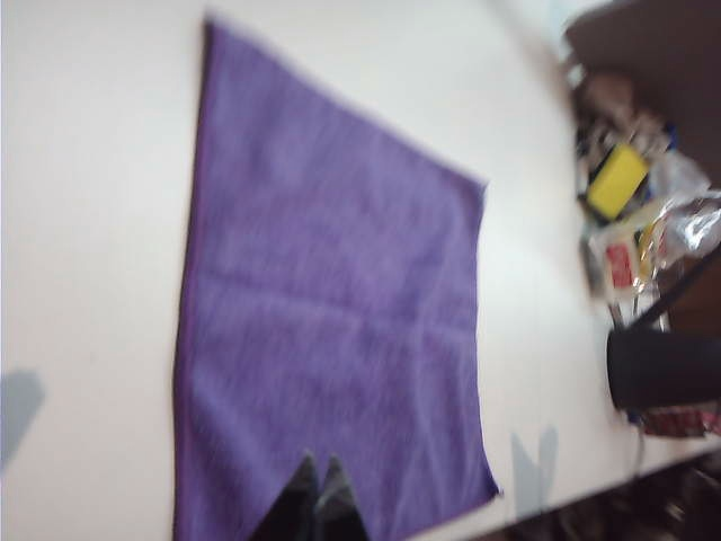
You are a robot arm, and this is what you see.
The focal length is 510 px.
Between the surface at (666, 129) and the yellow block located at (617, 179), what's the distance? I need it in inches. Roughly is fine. 9 in.
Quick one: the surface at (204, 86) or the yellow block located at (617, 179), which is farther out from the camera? The yellow block located at (617, 179).
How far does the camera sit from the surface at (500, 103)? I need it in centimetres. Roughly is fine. 60 cm.
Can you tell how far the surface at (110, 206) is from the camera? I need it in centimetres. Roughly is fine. 21 cm.
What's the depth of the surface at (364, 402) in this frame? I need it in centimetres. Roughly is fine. 32 cm.
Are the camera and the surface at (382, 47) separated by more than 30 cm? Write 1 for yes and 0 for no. 1
